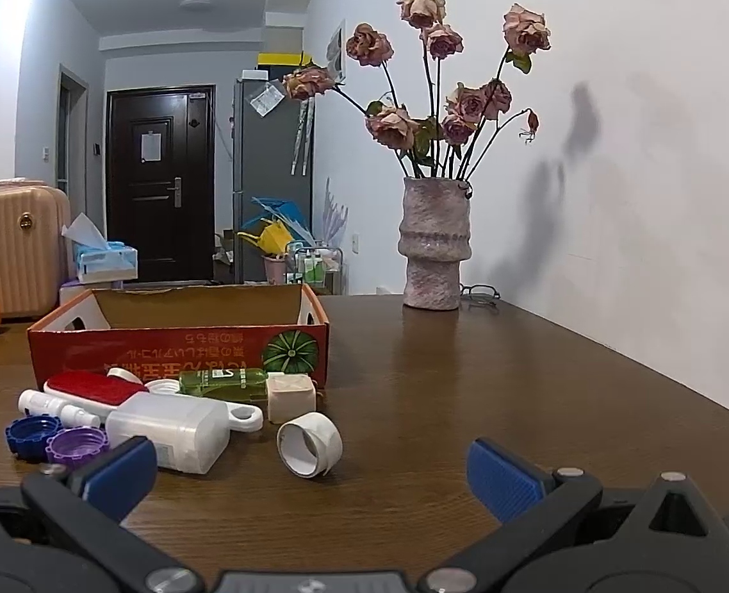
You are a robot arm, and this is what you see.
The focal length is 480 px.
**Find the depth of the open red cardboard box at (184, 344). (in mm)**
448 millimetres or so.

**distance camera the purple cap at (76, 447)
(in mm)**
299 millimetres.

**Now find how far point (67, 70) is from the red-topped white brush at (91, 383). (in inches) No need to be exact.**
I get 154 inches.

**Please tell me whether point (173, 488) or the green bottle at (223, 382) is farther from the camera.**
It's the green bottle at (223, 382).

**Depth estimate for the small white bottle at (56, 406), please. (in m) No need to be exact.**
I'd estimate 0.34 metres.

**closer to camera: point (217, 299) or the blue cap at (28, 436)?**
The blue cap at (28, 436) is the nearer one.

